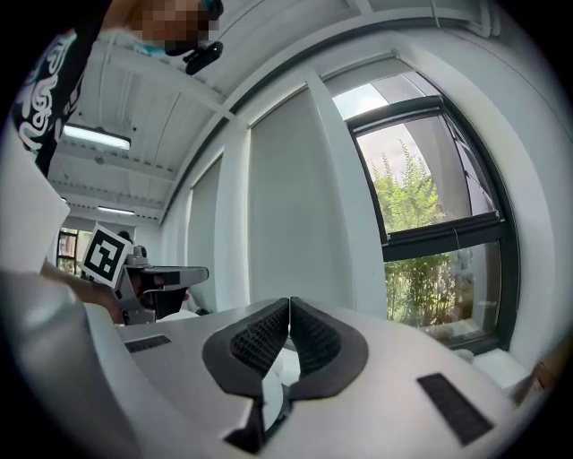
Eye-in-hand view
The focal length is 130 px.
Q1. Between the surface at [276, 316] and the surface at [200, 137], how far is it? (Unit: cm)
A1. 225.3 cm

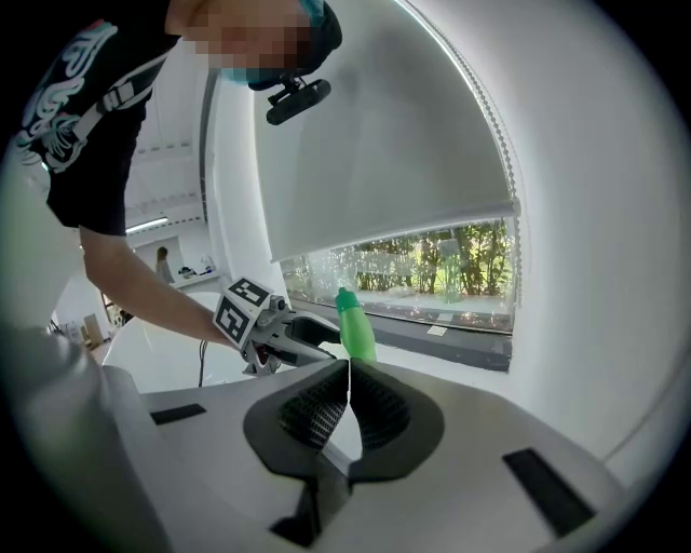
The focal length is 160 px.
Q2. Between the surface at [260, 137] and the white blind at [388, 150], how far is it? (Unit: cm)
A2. 68.5 cm

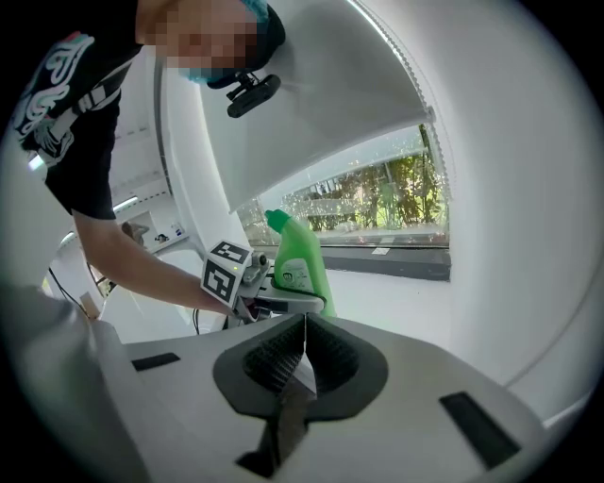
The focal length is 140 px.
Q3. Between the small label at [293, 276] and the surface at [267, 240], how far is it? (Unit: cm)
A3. 84.4 cm

